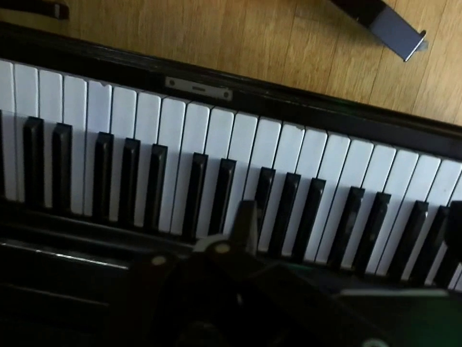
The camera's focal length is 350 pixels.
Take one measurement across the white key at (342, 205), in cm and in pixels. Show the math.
Physical size ≈ 14.4 cm
Endpoints: (324, 263), (363, 140)
Size in pixels = √((363 - 324)² + (263 - 140)²) = 129 px
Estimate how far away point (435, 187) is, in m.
0.36
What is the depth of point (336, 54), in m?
1.01
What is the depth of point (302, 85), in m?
1.04
